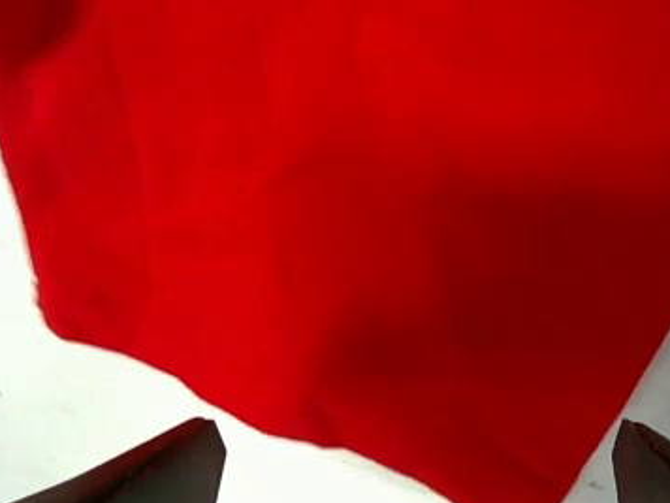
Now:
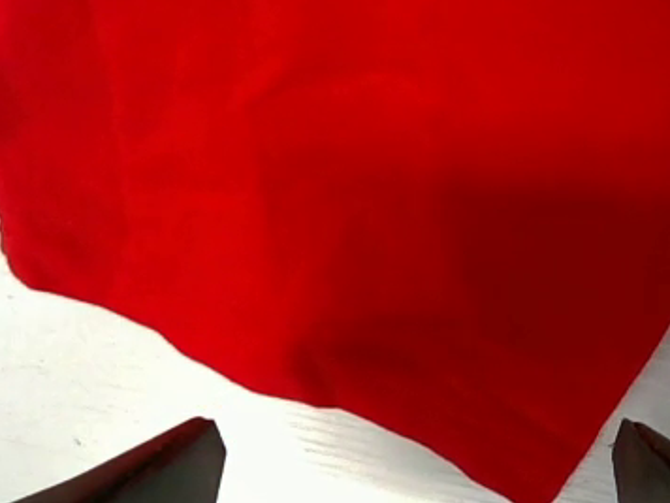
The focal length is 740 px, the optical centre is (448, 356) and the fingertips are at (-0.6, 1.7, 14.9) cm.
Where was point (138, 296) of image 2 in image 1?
[157, 343]
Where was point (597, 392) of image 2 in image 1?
[587, 419]
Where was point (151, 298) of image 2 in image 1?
[170, 347]
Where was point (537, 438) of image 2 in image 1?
[526, 468]
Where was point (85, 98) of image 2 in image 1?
[118, 175]
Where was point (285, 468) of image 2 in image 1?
[290, 501]
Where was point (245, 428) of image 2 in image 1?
[253, 466]
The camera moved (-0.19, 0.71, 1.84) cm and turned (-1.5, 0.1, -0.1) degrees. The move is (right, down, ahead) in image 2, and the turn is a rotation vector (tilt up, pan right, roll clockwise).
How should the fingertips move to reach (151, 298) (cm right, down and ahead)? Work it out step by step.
In image 1: (170, 347)
Lens distortion: small
Without the rotation = (170, 347) rotated by (1.5, -0.1, 0.1) degrees = (168, 327)
Shift in y = 327 - 298 = 29 px
Pixels from centre = 327 - 356 = -29 px
Depth = (focal length * move down - pixels from centre * move ahead) / shift = (740 * 0.71 - (-29) * 1.84) / 29 = (525.4 - (-53.36)) / 29 = 578.76 / 29 = 20.0 cm
Right of the camera = (x - centre x) * depth / focal length = (151 - 448) * 20.0 / 740 = -8.0 cm
Down from the camera = (y - centre y) * depth / focal length = (298 - 356) * 20.0 / 740 = -1.6 cm
Offset = (right, down, depth) - fingertips = (-8.0, -1.6, 20.0) - (-0.6, 1.7, 14.9) = (-7.4, -3.3, 5.1) cm
Would closing now pinch that exact spot? no
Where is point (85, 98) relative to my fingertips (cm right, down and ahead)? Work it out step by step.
In image 1: (118, 175)
Lens distortion: small
Without the rotation = (118, 175) rotated by (1.5, -0.1, 0.1) degrees = (115, 154)
Shift in y = 154 - 98 = 56 px
Pixels from centre = 154 - 356 = -202 px
Depth = (focal length * move down - pixels from centre * move ahead) / shift = (740 * 0.71 - (-202) * 1.84) / 56 = (525.4 - (-371.68)) / 56 = 897.08 / 56 = 16.0 cm
Right of the camera = (x - centre x) * depth / focal length = (85 - 448) * 16.0 / 740 = -7.8 cm
Down from the camera = (y - centre y) * depth / focal length = (98 - 356) * 16.0 / 740 = -5.6 cm
Offset = (right, down, depth) - fingertips = (-7.8, -5.6, 16.0) - (-0.6, 1.7, 14.9) = (-7.2, -7.3, 1.1) cm
Would closing now pinch that exact spot? no
